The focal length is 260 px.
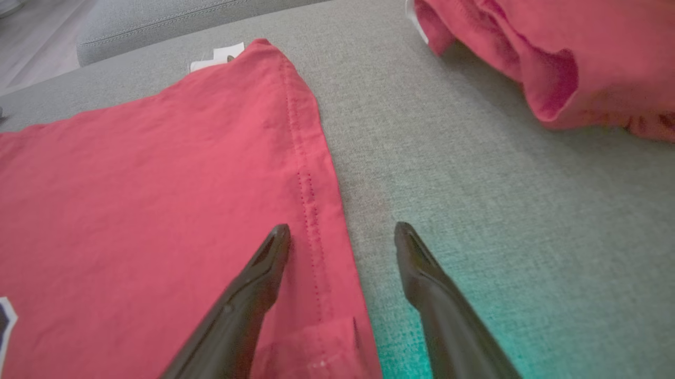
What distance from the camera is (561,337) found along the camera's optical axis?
3.41 inches

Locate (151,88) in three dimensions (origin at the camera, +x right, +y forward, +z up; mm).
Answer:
(-133, 181, 87)

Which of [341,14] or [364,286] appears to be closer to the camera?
[364,286]

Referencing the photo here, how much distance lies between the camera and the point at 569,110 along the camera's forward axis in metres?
0.10

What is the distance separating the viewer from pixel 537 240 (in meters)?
0.10

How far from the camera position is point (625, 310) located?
0.09 metres

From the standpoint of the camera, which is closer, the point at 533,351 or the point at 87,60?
the point at 533,351

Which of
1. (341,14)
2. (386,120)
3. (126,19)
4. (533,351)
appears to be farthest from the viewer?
(126,19)

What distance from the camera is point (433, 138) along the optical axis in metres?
0.13

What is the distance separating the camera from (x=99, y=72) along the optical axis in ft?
0.73

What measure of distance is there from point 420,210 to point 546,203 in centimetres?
5.4

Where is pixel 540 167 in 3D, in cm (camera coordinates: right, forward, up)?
(9.5, 11.9, 2.0)

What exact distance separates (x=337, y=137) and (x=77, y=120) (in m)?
0.17

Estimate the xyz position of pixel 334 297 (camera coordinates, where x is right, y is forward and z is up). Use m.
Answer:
(-0.001, 0.094, -0.032)

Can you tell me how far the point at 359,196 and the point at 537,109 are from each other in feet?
0.28

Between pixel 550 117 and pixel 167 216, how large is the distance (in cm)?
17.4

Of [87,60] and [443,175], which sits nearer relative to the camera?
[443,175]

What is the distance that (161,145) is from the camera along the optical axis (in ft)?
0.47

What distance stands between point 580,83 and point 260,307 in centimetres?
13.0

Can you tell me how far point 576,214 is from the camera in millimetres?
107

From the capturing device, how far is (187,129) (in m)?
0.14

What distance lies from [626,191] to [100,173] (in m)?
0.26

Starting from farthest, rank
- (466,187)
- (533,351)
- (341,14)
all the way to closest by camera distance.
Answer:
(341,14)
(466,187)
(533,351)
